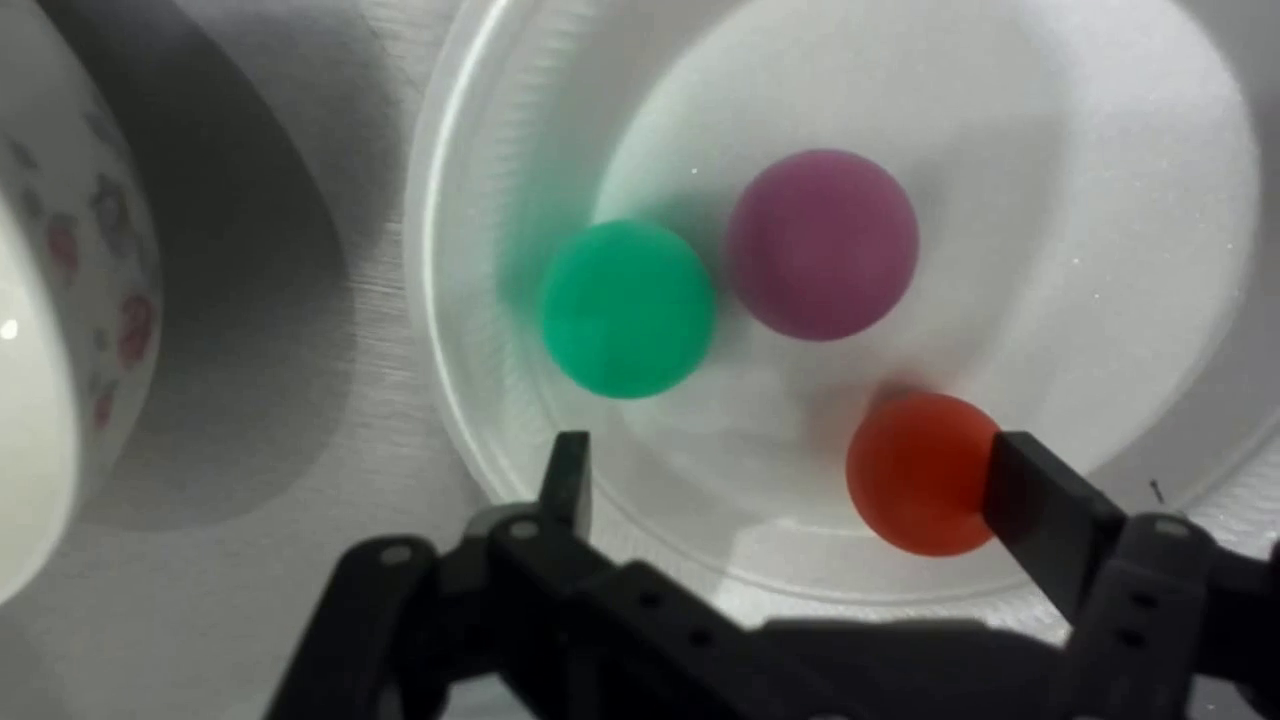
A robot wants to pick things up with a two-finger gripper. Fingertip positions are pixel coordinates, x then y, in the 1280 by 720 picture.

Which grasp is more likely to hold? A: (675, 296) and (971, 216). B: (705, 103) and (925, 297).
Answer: B

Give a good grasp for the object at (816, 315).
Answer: [[795, 348], [872, 70]]

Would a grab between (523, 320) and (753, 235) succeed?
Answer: No

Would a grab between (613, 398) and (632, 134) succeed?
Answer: Yes

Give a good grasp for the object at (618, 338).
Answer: [[588, 102], [666, 423]]

